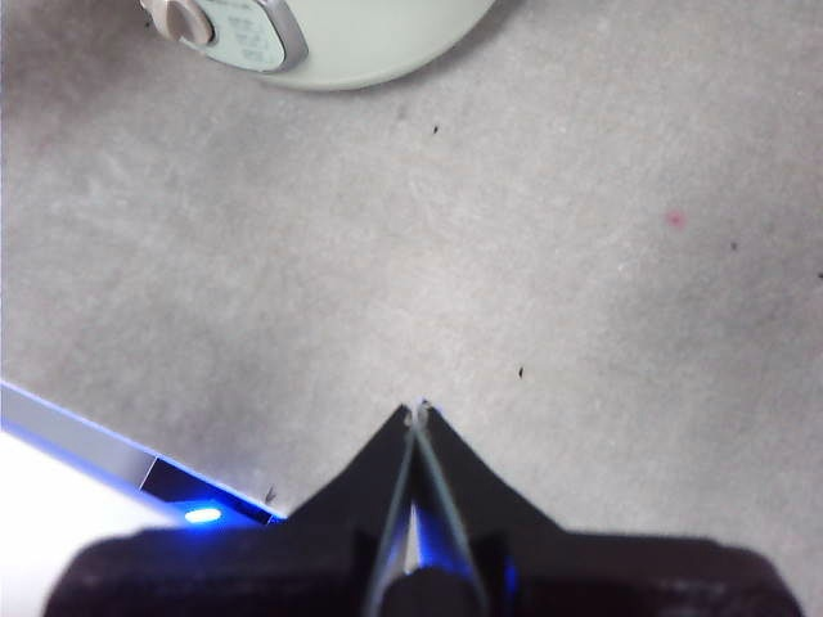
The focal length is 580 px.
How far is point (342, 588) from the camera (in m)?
0.053
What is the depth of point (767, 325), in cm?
34.1
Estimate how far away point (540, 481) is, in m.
0.332
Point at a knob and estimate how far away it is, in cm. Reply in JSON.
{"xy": [178, 19], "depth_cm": 30.6}
